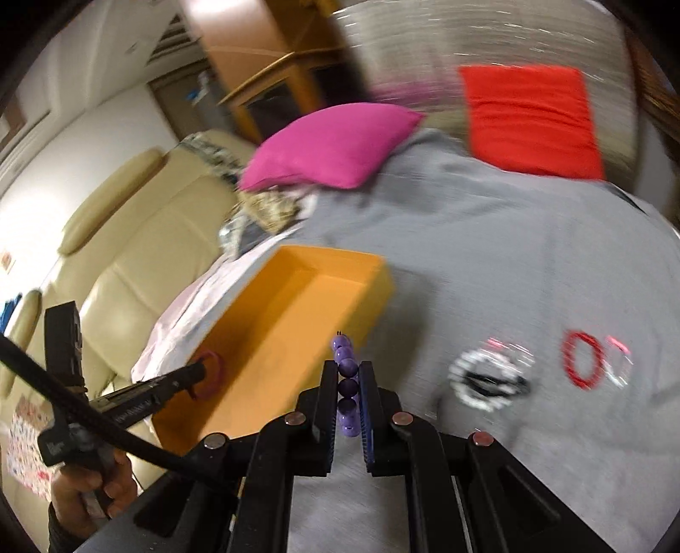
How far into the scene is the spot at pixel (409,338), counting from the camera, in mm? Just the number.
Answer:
298
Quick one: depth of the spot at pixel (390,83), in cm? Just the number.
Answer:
67.8
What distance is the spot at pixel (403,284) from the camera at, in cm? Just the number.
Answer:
35.5
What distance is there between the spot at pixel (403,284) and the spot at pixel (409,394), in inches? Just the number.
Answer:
6.2
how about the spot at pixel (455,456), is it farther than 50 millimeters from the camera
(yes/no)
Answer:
yes
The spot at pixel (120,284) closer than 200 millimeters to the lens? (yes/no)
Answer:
no
